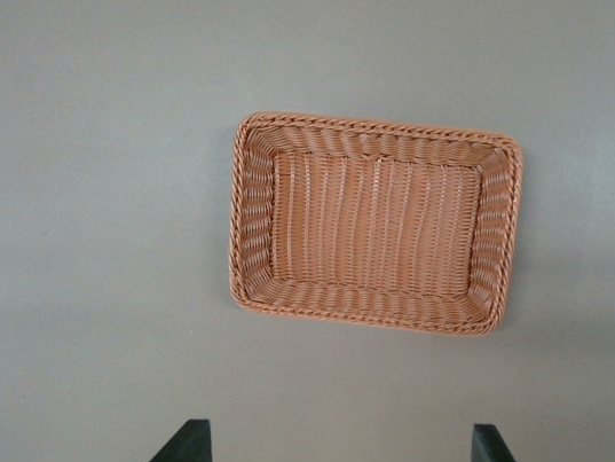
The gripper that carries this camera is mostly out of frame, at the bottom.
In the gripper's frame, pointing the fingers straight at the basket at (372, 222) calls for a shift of 1.3 centimeters right and 10.0 centimeters up.
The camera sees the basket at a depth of 58.9 centimeters.
